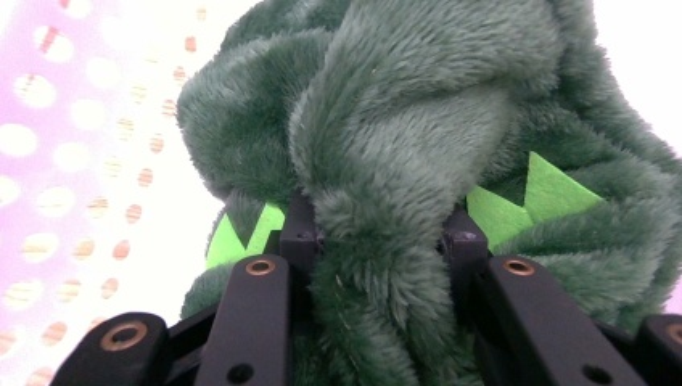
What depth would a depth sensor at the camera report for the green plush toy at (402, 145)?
7.7 centimetres
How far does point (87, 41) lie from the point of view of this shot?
19.9 centimetres
